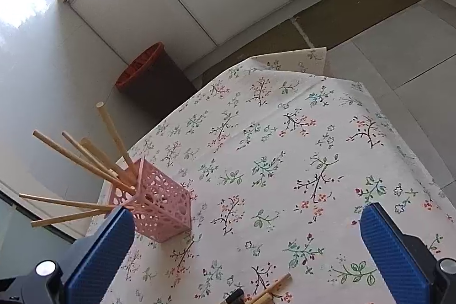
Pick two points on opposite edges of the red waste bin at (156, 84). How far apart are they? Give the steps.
Physical span ≈ 23.0 cm
Edges: (133, 101), (177, 65)
Span in the image = √((177 − 133)² + (101 − 65)²) = 57 px
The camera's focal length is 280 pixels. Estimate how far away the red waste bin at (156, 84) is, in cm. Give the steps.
Distance = focal length × physical span ÷ span in the image = 280 × 23.0 ÷ 57 = 113.0 cm
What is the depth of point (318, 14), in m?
1.100
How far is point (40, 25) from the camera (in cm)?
81.4
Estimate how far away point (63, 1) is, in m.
0.976
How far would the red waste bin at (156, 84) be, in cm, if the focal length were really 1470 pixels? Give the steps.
Distance = focal length × physical span ÷ span in the image = 1470 × 23.0 ÷ 57 = 593.2 cm
